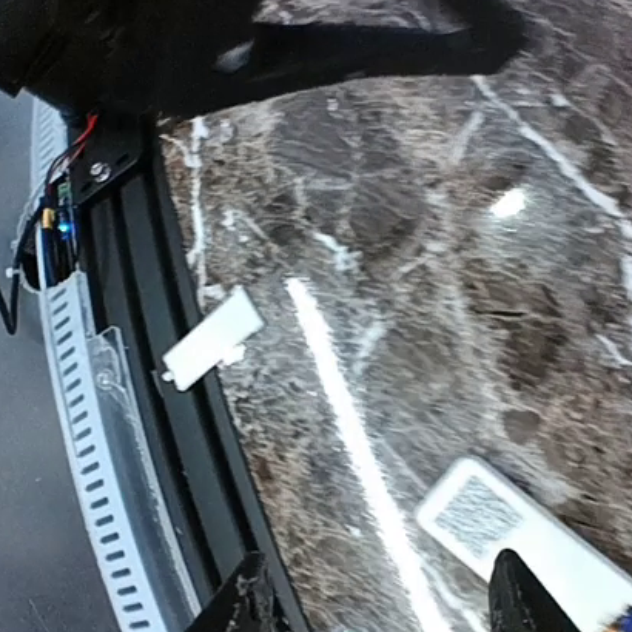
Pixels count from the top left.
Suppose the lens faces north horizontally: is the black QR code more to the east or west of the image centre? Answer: East.
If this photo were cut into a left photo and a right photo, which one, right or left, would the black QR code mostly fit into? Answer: Right.
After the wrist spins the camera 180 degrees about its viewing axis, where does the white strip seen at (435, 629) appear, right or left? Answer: Left.
